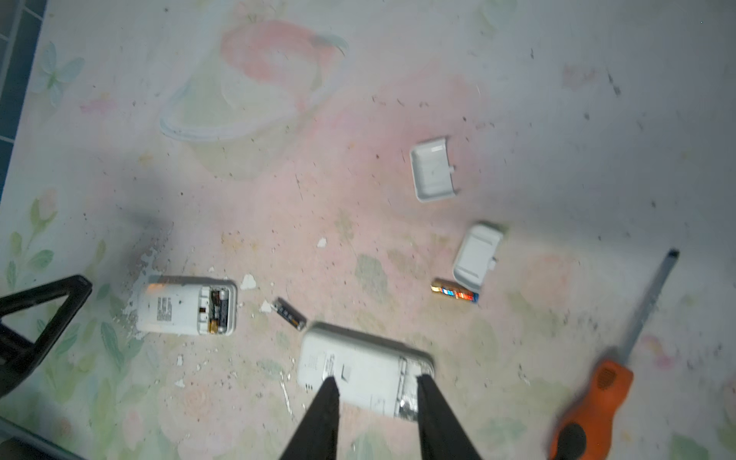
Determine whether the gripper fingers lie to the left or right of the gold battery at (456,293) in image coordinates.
left
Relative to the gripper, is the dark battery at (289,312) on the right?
nope
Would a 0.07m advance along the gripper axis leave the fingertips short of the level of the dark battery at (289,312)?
yep
